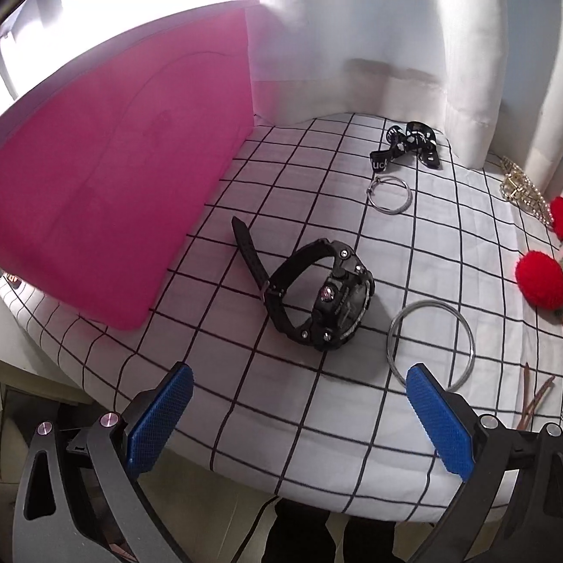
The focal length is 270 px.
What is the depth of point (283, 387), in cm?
16.5
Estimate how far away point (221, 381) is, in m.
0.168
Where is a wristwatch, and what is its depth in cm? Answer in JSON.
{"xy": [344, 296], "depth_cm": 13.4}
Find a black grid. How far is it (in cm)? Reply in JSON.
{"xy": [282, 417], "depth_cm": 15.5}
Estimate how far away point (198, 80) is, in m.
0.147
